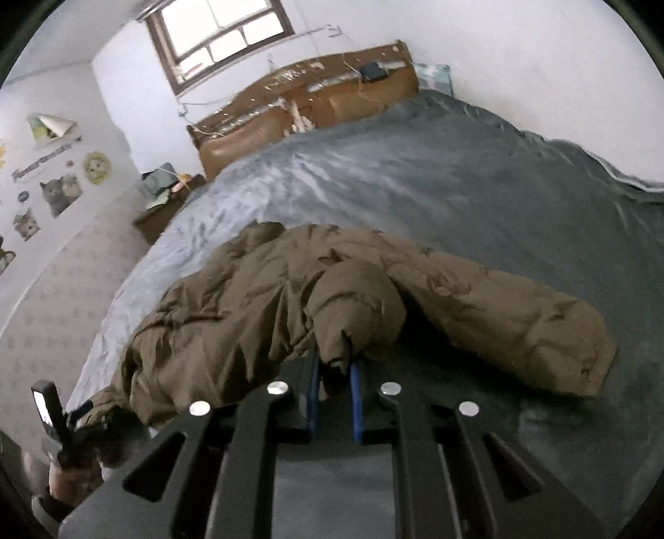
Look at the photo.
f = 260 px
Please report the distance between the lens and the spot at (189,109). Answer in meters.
I'd say 1.54 m.
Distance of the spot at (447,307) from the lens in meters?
Looks like 0.18 m.
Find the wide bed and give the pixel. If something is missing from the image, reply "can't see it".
(413,174)
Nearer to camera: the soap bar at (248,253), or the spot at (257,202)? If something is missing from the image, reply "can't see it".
can't see it
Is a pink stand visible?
Nope
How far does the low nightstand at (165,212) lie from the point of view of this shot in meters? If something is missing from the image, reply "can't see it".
About 1.68 m.
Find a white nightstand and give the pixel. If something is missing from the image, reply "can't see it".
can't see it
